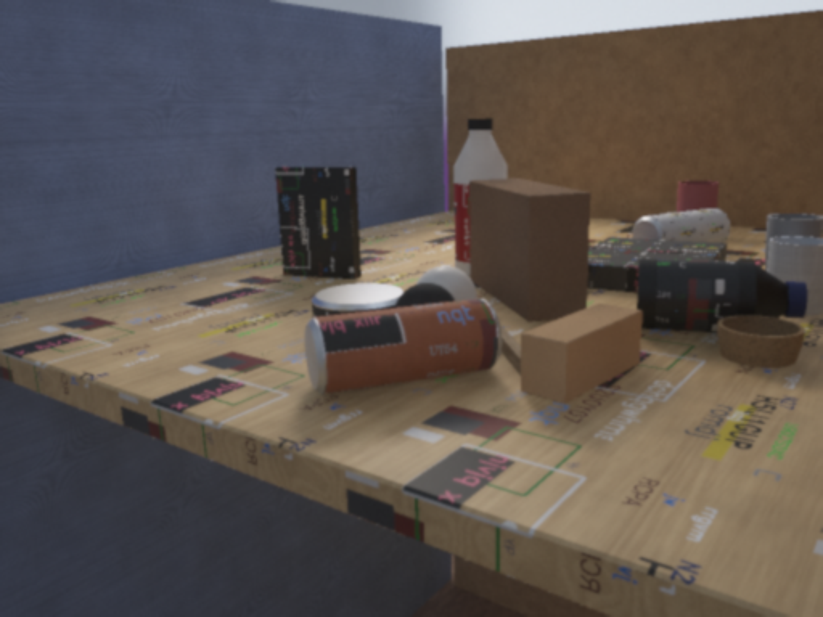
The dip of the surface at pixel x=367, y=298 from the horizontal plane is 2 deg.
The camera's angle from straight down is 75 deg.
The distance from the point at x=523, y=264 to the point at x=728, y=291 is 175 mm.
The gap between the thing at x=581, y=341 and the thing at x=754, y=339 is 64 mm.
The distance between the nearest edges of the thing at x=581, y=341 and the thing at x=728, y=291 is 62 mm.
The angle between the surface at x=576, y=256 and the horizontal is 90 deg.
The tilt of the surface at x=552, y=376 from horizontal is 90 deg.
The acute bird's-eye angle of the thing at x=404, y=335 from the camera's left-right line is 19 deg.
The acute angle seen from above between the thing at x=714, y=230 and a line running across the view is 29 deg.
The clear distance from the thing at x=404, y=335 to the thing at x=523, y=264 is 113 mm.
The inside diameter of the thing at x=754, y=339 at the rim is 54 mm.
